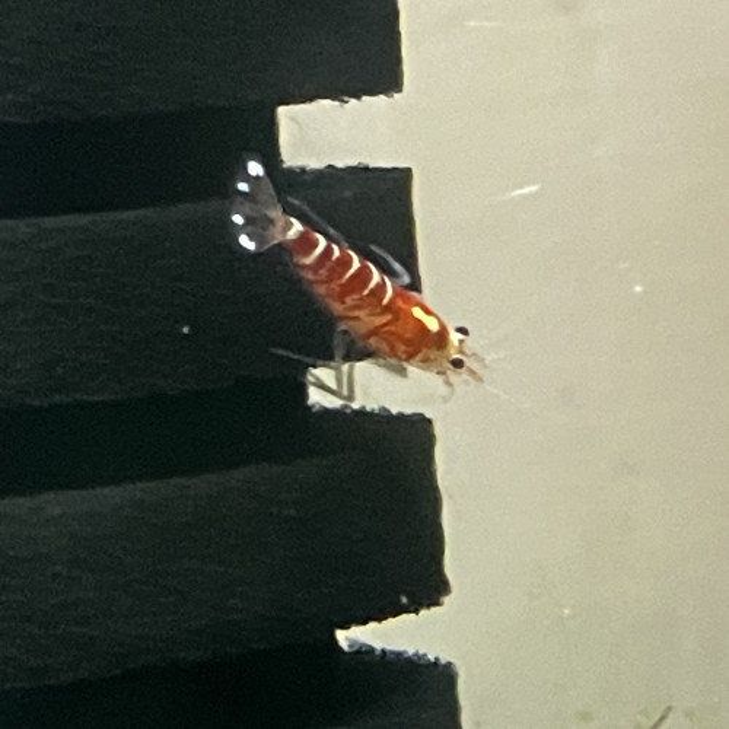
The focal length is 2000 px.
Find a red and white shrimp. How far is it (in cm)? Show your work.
Position in the image: (347, 283)
Edge pixels: (236, 190), (478, 376)
Size in the image = sqrt((478 - 236)^2 + (376 - 190)^2) = 305 px
Physical size: about 2.1 cm
Distance from the camera = focal length * physical size / size in the image = 2000 * 2.1 / 305 = 13.8 cm
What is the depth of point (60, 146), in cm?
13.1
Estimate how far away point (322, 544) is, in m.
0.130
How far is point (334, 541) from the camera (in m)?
0.131
